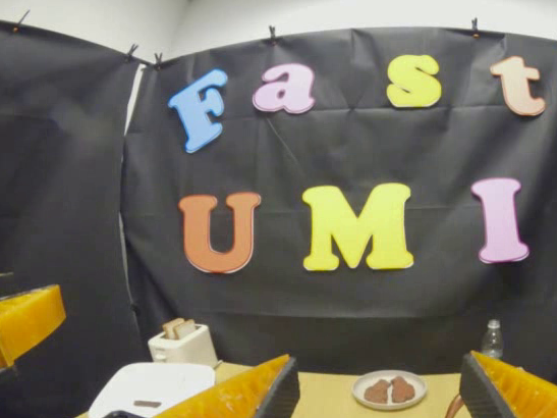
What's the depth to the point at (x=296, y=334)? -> 1.014 m
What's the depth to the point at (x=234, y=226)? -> 1.150 m
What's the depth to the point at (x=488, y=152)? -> 0.939 m
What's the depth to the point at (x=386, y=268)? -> 0.981 m
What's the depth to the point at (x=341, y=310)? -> 0.988 m
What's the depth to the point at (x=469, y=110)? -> 0.987 m
